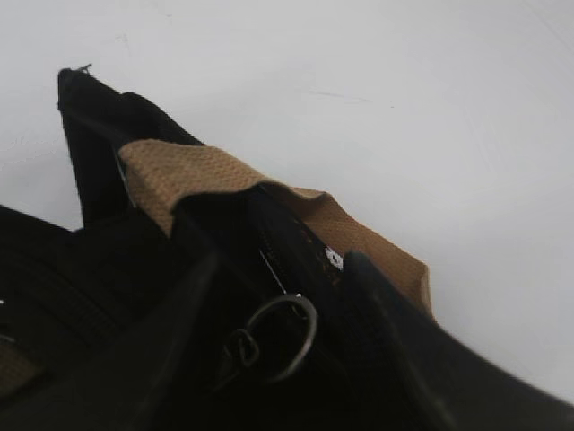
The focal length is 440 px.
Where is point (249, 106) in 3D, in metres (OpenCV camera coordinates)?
(-0.033, -0.077, 0.364)

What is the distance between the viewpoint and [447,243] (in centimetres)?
32.4

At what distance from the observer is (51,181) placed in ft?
1.123

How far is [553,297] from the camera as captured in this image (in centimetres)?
31.2

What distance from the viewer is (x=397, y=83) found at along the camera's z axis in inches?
14.57

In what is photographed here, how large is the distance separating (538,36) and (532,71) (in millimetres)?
38

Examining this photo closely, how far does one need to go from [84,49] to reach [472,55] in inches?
13.07

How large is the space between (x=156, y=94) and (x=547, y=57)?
332 mm

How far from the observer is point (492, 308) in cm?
30.9

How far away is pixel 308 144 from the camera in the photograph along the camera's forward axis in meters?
0.352

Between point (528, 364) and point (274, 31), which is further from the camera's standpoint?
point (274, 31)

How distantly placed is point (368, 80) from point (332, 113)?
4.4 cm

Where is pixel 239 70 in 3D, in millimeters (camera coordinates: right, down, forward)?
(-42, -110, 375)

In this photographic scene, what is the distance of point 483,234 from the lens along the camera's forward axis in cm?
32.7

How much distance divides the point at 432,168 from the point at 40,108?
1.049ft

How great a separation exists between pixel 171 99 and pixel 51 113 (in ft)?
0.318

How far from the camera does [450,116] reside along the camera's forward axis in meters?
0.360

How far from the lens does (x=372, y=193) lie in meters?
0.338

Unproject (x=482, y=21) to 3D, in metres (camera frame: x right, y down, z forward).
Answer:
(0.170, -0.157, 0.390)
